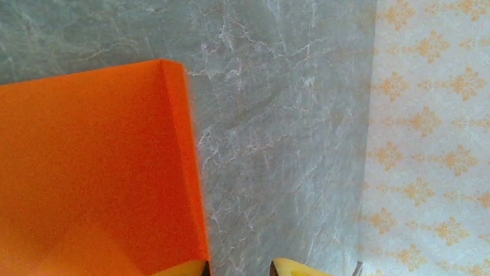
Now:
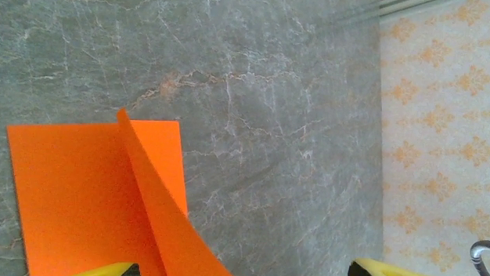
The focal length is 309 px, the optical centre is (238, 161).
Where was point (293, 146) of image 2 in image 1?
[296, 70]
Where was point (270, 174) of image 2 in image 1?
[271, 105]
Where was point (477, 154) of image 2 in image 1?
[469, 87]
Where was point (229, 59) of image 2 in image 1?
out of view
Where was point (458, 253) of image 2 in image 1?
[433, 188]
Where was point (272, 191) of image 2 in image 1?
[273, 128]
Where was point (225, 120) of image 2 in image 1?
[219, 23]
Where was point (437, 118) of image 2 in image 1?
[432, 46]
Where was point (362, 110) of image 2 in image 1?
[360, 32]
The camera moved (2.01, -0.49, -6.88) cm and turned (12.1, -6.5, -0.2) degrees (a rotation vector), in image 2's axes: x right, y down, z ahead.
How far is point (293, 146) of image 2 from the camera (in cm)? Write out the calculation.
In image 1: (296, 70)
Lens distortion: small
With the camera's turn undone = (296, 70) rotated by (-12.1, 6.5, 0.2) degrees = (331, 137)
Parallax in x = 331 - 293 = 38 px
Pixels from centre = 331 - 238 = 93 px
Depth = (focal length × move right - pixels from centre × move ahead) / parallax = (309 × 2.01 - 93 × (-6.88)) / 38 = (621.09 - (-639.84)) / 38 = 1260.93 / 38 = 33.2 cm
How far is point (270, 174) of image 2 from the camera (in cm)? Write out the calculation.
In image 1: (271, 105)
Lens distortion: small
With the camera's turn undone = (271, 105) rotated by (-12.1, 6.5, 0.2) degrees = (306, 171)
Parallax in x = 306 - 270 = 36 px
Pixels from centre = 306 - 238 = 68 px
Depth = (focal length × move right - pixels from centre × move ahead) / parallax = (309 × 2.01 - 68 × (-6.88)) / 36 = (621.09 - (-467.84)) / 36 = 1088.93 / 36 = 30.2 cm
